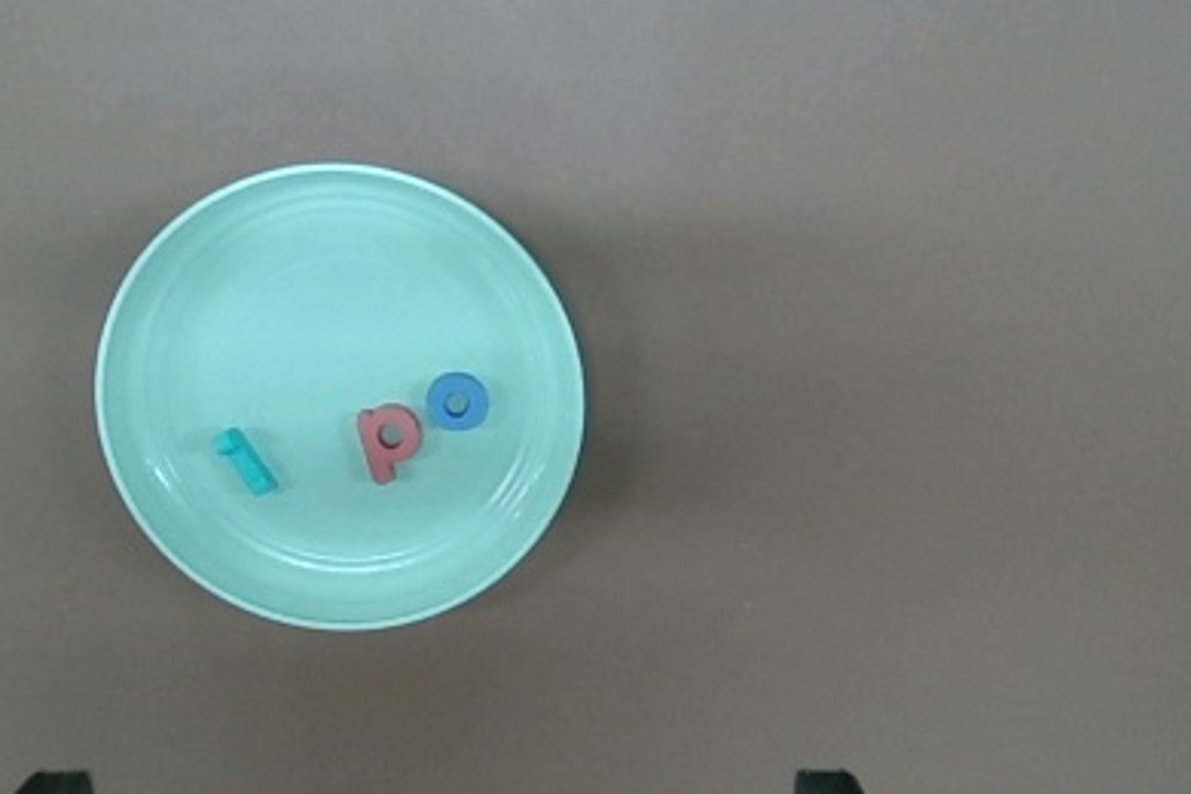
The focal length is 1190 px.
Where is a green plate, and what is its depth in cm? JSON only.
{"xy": [313, 291], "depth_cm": 49.2}
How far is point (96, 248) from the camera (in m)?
0.49
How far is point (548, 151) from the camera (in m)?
0.49
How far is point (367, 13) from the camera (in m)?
0.47
